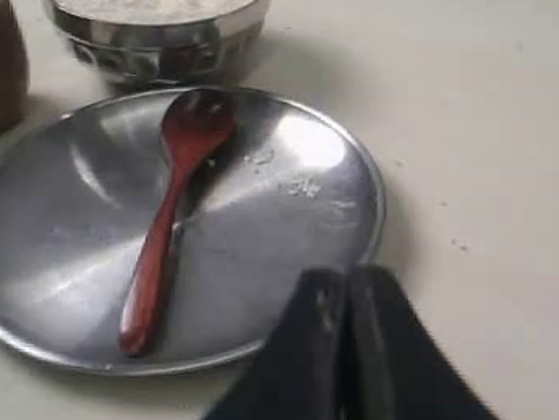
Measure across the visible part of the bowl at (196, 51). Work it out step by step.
Real span ≈ 12.5 cm
Opposite edges: (46, 9), (268, 9)
Apparent span = 268 - 46 = 222 px
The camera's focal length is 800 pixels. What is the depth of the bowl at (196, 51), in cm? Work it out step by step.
Distance = focal length * real span / apparent span = 800 * 12.5 / 222 = 45.0 cm
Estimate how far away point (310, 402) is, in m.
0.080
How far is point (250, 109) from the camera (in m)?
0.463
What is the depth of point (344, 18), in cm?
59.9
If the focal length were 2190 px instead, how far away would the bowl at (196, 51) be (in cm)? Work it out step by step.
Distance = focal length * real span / apparent span = 2190 * 12.5 / 222 = 123.3 cm
